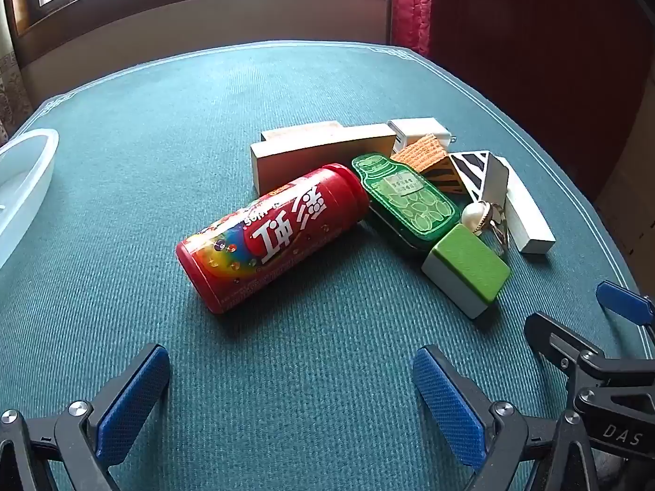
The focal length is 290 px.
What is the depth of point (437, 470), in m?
0.08
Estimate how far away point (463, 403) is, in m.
0.07
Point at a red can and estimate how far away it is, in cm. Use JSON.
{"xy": [256, 243], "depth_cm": 11.5}
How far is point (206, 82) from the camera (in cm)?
29.1
